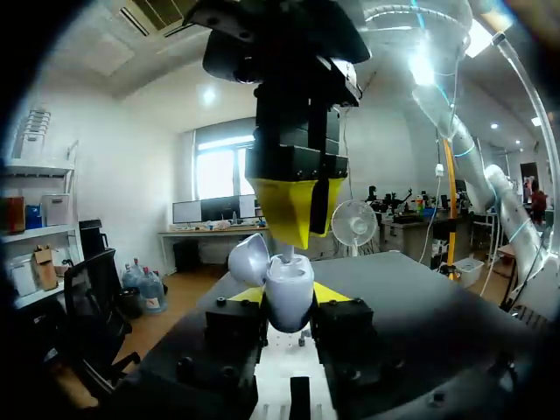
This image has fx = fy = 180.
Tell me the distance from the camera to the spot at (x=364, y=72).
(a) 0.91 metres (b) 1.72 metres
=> (b) 1.72 metres
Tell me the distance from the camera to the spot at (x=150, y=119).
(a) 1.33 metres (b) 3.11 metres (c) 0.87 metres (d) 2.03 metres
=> (d) 2.03 metres
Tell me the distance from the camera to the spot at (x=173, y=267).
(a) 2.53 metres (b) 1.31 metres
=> (a) 2.53 metres
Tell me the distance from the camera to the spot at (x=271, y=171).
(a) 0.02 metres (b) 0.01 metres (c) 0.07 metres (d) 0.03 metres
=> (c) 0.07 metres
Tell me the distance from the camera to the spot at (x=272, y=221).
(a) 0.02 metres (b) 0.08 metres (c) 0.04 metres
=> (b) 0.08 metres
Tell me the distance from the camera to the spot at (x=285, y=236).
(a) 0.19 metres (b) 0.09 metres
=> (b) 0.09 metres
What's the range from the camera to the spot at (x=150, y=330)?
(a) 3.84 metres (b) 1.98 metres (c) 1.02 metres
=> (c) 1.02 metres
